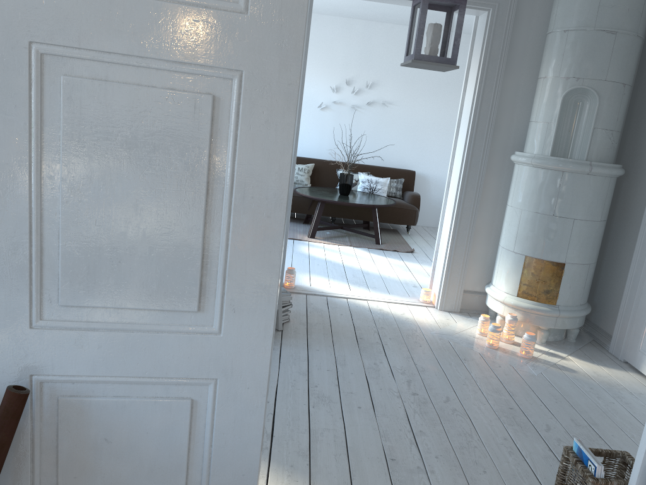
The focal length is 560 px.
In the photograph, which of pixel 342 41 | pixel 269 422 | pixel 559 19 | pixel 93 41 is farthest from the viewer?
pixel 342 41

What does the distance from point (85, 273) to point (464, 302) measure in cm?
382

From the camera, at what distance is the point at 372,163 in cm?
832

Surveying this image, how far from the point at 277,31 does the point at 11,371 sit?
955mm

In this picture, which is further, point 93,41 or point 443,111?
point 443,111

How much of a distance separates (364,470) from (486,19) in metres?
3.34

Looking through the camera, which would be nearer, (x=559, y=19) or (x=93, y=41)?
(x=93, y=41)

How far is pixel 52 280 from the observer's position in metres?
1.23

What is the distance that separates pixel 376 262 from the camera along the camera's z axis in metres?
5.96

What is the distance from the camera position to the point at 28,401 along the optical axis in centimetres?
128

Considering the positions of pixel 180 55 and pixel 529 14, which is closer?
pixel 180 55

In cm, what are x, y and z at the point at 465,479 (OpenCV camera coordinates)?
(61, 96, 238)

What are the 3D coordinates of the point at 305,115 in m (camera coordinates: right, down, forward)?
(-0.25, -1.99, 8.11)

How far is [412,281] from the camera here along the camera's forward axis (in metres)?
5.39

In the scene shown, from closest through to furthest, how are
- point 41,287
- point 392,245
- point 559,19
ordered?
point 41,287 < point 559,19 < point 392,245

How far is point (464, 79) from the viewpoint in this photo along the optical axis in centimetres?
448

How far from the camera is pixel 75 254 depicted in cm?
122

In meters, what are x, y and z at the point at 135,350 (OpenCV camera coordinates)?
(-0.44, 0.23, 1.30)

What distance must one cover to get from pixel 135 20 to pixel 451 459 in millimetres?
2182

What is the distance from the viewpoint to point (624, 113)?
3.86 metres

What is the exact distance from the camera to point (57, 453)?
4.38 feet

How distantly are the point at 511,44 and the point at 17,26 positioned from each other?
3.85m

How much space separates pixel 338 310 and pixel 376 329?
1.34 feet
